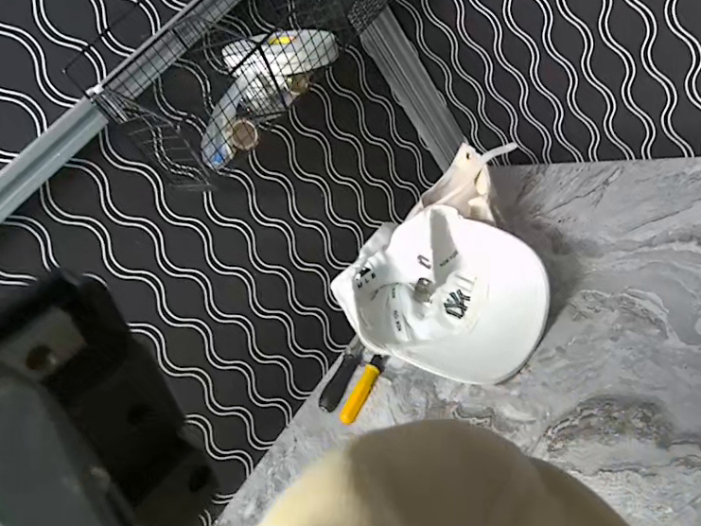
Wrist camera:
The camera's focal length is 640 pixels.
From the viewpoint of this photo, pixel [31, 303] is 0.15 meters away.
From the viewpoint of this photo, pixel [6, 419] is 0.13 meters away.
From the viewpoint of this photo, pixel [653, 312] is 0.57 meters away.
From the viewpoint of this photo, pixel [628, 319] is 0.59 meters away.
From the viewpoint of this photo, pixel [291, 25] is 0.86 meters away.
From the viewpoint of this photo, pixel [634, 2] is 0.65 meters away.
